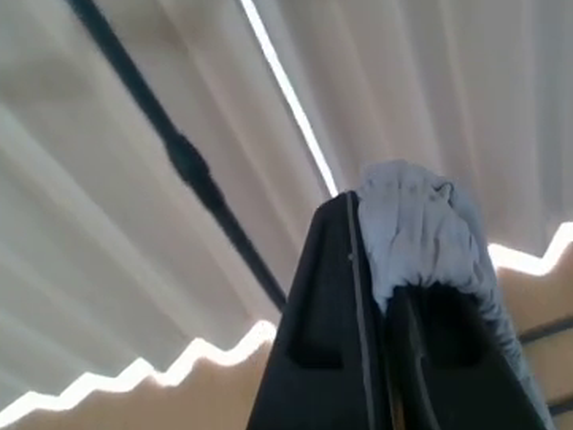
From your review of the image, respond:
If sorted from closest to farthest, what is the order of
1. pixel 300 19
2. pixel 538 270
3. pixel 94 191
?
pixel 300 19 < pixel 94 191 < pixel 538 270

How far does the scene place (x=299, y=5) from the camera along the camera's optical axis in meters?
0.742

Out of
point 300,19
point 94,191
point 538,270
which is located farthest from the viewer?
point 538,270

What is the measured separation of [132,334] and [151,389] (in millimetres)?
227

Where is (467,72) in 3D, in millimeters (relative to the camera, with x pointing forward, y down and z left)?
(854, -240, -305)

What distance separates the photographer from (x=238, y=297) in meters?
1.217

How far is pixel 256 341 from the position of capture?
133.8 centimetres

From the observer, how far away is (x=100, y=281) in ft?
3.704

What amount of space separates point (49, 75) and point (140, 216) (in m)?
0.302

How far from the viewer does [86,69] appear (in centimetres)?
77.3

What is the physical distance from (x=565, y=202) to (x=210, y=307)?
0.844 m

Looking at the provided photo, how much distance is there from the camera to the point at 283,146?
2.979 feet

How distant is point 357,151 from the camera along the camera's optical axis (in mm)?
941

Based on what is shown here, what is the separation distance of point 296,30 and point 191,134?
246 millimetres

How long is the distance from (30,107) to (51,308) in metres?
0.532

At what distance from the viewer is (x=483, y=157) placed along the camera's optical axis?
98.4 centimetres

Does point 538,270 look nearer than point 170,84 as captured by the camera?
No

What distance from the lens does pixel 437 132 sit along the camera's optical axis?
3.001 feet

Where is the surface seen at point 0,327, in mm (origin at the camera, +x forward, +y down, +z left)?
(1213, 257, 644)

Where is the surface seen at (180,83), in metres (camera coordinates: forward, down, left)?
(0.820, -0.203, 0.161)

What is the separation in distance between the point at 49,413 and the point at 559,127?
1486 mm

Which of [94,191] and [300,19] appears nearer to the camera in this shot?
[300,19]

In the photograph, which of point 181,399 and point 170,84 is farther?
point 181,399
